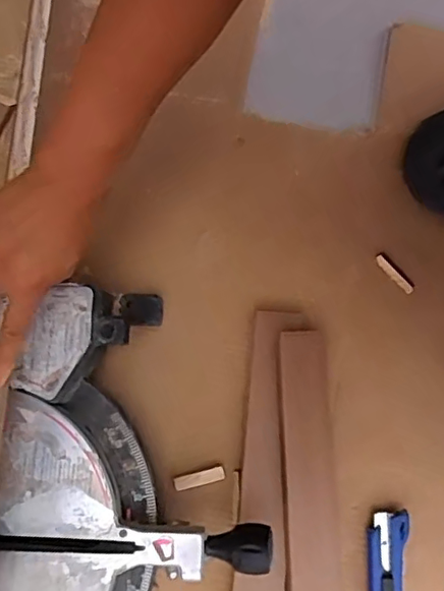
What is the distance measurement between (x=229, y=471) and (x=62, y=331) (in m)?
0.214

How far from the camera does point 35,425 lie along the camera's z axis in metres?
0.510

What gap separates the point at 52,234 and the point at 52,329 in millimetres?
110

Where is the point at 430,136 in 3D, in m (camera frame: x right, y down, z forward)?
(0.206, -0.157, 0.557)

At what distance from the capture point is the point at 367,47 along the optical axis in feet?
2.038

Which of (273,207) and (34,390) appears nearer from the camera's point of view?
(34,390)

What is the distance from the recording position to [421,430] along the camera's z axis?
575mm

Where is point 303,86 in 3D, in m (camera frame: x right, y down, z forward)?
(0.091, -0.231, 0.624)

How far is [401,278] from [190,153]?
0.262 metres

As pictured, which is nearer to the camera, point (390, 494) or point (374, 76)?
point (390, 494)

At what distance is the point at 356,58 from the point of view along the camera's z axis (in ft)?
2.028

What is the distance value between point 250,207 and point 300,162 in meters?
0.076

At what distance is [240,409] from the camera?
0.586 meters

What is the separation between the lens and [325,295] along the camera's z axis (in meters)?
0.587

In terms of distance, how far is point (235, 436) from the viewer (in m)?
0.580

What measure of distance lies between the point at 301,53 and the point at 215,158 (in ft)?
0.480

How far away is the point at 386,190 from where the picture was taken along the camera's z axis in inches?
23.56

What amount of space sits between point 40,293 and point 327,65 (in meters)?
0.393

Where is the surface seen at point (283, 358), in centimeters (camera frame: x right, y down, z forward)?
(6.2, 6.3, 57.5)

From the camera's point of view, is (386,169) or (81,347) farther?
(386,169)

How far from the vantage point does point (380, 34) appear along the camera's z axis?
24.20 inches
